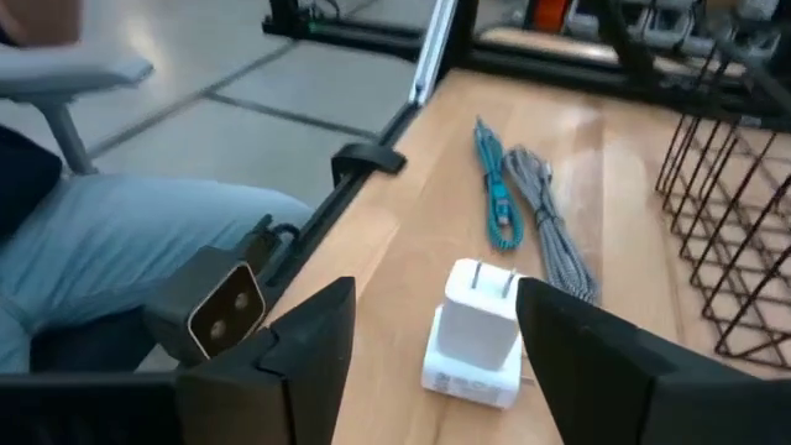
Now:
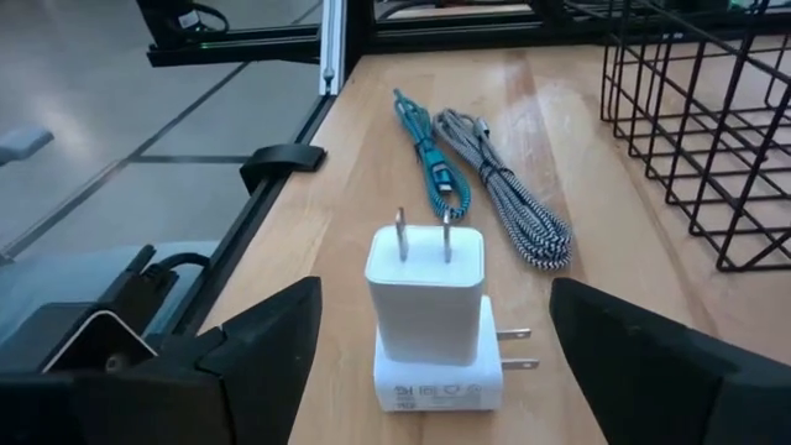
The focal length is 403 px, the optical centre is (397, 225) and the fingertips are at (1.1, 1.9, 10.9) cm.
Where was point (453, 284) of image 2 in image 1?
[504, 316]
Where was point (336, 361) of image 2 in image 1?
[390, 341]
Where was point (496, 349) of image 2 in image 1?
[519, 366]
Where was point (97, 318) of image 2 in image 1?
[239, 267]
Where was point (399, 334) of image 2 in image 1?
[452, 337]
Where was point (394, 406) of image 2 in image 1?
[432, 385]
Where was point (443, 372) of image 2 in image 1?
[475, 371]
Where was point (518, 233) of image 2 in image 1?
[555, 276]
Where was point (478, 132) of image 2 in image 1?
[542, 175]
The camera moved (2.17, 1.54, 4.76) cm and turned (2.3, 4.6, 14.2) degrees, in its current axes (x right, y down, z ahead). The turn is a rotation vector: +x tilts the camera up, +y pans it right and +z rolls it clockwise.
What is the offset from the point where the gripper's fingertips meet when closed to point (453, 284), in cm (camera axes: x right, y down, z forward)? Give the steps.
In image 1: (504, 316)
Lens distortion: small
Corrected for the turn = (504, 316) rotated by (-2.3, -4.6, -14.2) degrees = (492, 306)
Parallax in x = 492 − 453 = 39 px
Pixels from centre = 492 − 397 = 95 px
Depth = (focal length × move right − pixels from centre × move ahead) ÷ parallax = (403 × 2.17 − 95 × 4.76) ÷ 39 = (874.51 − 452.2) ÷ 39 = 422.31 ÷ 39 = 10.8 cm
Right of the camera = (x − centre x) × depth ÷ focal length = (453 − 397) × 10.8 ÷ 403 = 1.5 cm
Down from the camera = (y − centre y) × depth ÷ focal length = (284 − 225) × 10.8 ÷ 403 = 1.6 cm
Offset = (right, down, depth) − fingertips = (1.5, 1.6, 10.8) − (1.1, 1.9, 10.9) = (0.4, -0.3, -0.1) cm
Between the fingers? yes
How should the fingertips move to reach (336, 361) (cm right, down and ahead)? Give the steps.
In image 1: (390, 341)
Lens distortion: small
Corrected for the turn = (390, 341) rotated by (-2.3, -4.6, -14.2) degrees = (389, 361)
Parallax in x = 389 − 336 = 53 px
Pixels from centre = 389 − 397 = -8 px
Depth = (focal length × move right − pixels from centre × move ahead) ÷ parallax = (403 × 2.17 − (-8) × 4.76) ÷ 53 = (874.51 − (-38.08)) ÷ 53 = 912.59 ÷ 53 = 17.2 cm
Right of the camera = (x − centre x) × depth ÷ focal length = (336 − 397) × 17.2 ÷ 403 = -2.6 cm
Down from the camera = (y − centre y) × depth ÷ focal length = (361 − 225) × 17.2 ÷ 403 = 5.8 cm
Offset = (right, down, depth) − fingertips = (-2.6, 5.8, 17.2) − (1.1, 1.9, 10.9) = (-3.7, 3.9, 6.3) cm
Between the fingers? no
